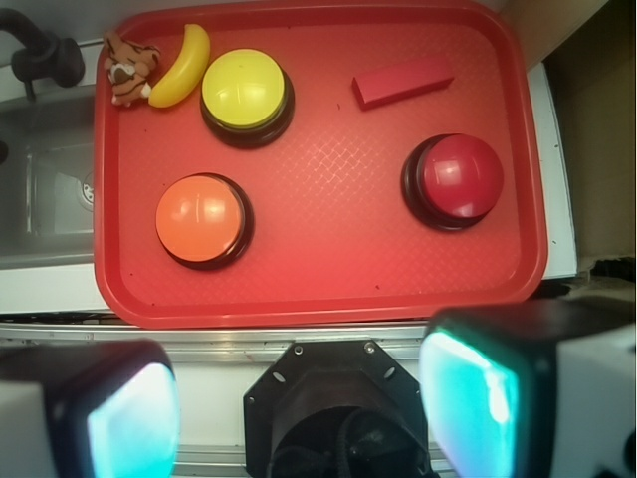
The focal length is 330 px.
Is a red dome button visible?
yes
What is the depth value of pixel 490,125? No need to be exact.
approx. 12in
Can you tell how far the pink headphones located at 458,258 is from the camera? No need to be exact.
I can't find the pink headphones in this picture.
How much distance separates the camera from the small plush tiger? No need to be exact.
approx. 12in
At which pixel can you see an orange dome button, and how far away, in inches?
201,220, 11in
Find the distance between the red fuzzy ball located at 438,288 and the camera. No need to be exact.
This photo doesn't show any red fuzzy ball.
Tell me the distance between pixel 17,220 and pixel 150,84. No need to be exact.
approx. 8in
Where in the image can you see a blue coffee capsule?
I don't see a blue coffee capsule.
Work out how far the toy banana is from the camera's viewpoint. No need to be exact.
approx. 12in
